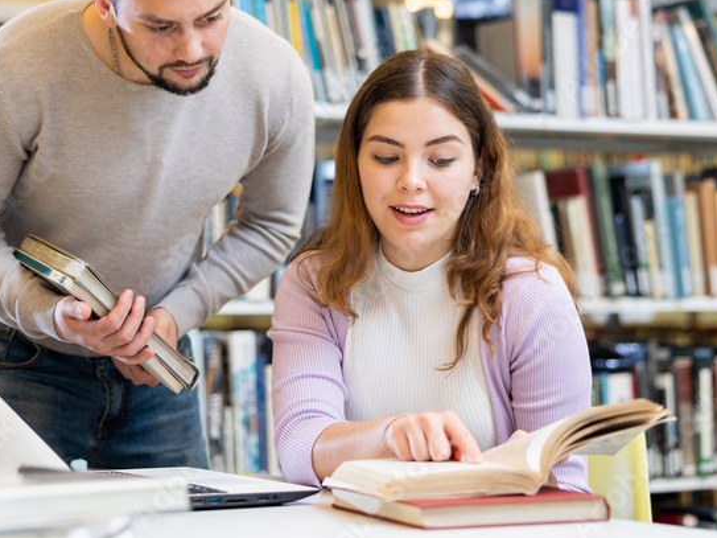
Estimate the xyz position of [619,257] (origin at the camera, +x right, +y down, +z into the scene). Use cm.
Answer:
(62, -3, 288)

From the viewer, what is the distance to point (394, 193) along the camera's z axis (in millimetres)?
1597

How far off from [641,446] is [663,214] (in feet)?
4.78

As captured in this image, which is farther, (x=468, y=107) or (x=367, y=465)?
(x=468, y=107)

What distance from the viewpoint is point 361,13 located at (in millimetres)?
2601

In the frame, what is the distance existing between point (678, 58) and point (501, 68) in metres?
0.50

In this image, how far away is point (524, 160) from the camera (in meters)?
3.12

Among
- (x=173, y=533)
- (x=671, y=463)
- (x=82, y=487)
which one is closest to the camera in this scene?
(x=82, y=487)

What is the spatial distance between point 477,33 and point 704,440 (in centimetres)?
112

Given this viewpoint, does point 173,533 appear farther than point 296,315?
No

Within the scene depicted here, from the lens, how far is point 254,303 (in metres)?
2.49

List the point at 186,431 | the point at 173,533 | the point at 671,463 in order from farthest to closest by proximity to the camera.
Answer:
the point at 671,463, the point at 186,431, the point at 173,533

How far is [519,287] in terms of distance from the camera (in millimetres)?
1550

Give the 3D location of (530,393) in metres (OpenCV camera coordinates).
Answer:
(0.21, 0.15, 1.51)

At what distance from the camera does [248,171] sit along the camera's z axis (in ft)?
6.00

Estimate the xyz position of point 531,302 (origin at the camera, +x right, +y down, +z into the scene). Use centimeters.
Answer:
(22, 4, 154)

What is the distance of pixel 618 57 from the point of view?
2913 mm

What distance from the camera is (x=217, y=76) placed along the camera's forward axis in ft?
5.55

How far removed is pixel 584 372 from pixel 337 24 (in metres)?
1.29

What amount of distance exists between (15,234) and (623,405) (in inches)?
38.6

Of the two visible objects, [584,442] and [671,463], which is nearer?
[584,442]

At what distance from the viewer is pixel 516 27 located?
2785 mm

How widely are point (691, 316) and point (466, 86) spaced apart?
199 centimetres
